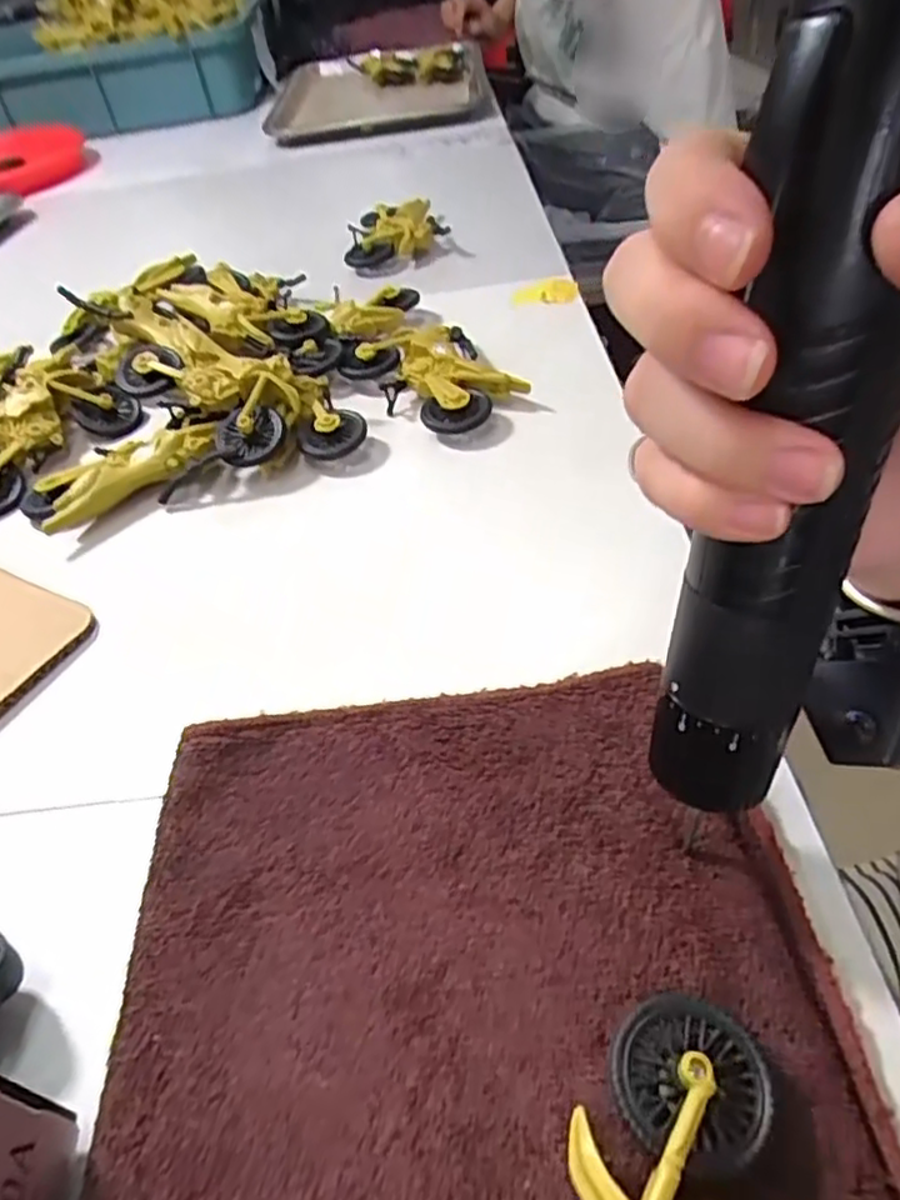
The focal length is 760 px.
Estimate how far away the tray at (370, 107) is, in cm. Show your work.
Edges: (262, 125), (491, 91)
Real size ≈ 27.5 cm
Size in pixels = sqrt((491 - 262)^2 + (125 - 91)^2) = 232 px
Depth = focal length * real size / size in pixels = 760 * 27.5 / 232 = 90.1 cm
